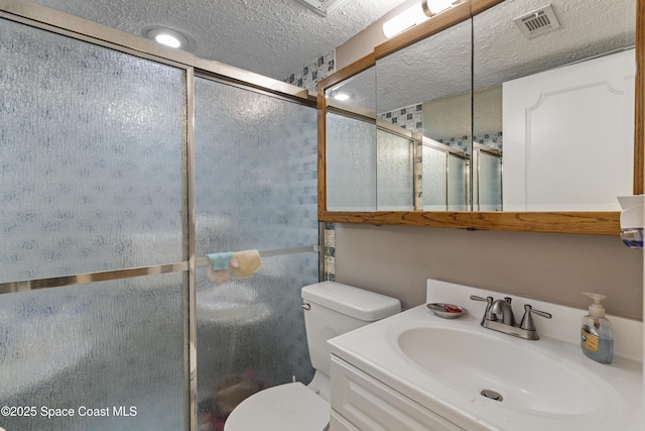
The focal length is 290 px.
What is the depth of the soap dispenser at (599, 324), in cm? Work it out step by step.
Opposite edges: (597, 293), (597, 362)
Actual size ≈ 18.2 cm
Apparent size = 362 - 293 = 69 px
Distance from the camera = focal length * actual size / apparent size = 290 * 18.2 / 69 = 76.5 cm
